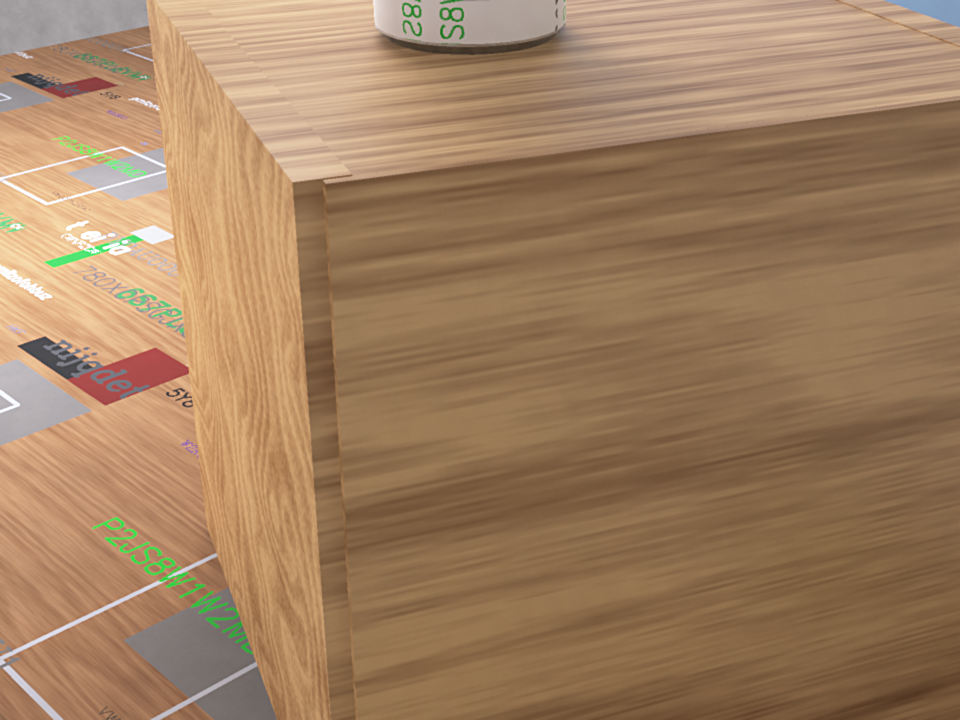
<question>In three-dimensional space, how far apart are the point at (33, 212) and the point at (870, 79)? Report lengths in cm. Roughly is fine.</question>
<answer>85 cm</answer>
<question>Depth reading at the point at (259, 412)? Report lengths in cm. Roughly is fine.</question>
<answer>52 cm</answer>
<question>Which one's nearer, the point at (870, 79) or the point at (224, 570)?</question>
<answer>the point at (870, 79)</answer>
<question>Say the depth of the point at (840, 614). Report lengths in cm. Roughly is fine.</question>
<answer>55 cm</answer>
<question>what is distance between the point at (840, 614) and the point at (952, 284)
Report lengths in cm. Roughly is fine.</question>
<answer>14 cm</answer>
